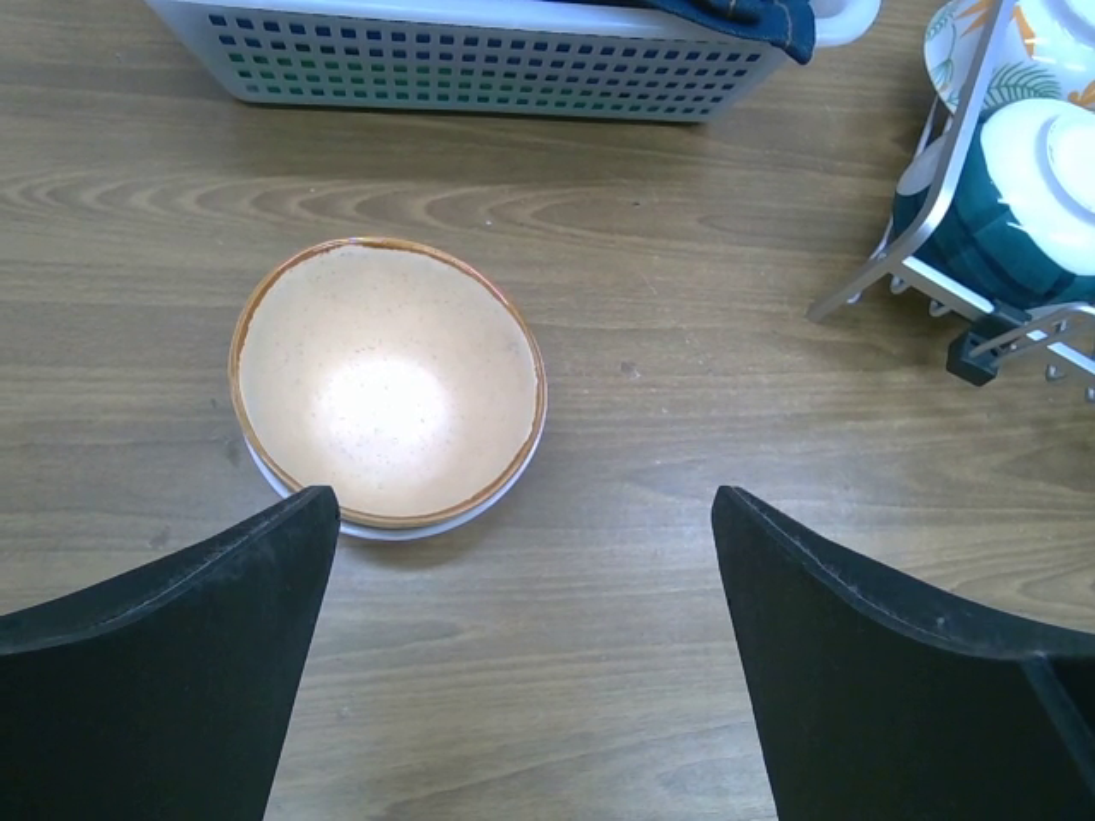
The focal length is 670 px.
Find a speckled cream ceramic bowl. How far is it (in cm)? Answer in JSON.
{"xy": [385, 372], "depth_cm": 29.5}
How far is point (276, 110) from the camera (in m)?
0.35
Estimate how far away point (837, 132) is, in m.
0.42
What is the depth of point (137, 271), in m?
0.32
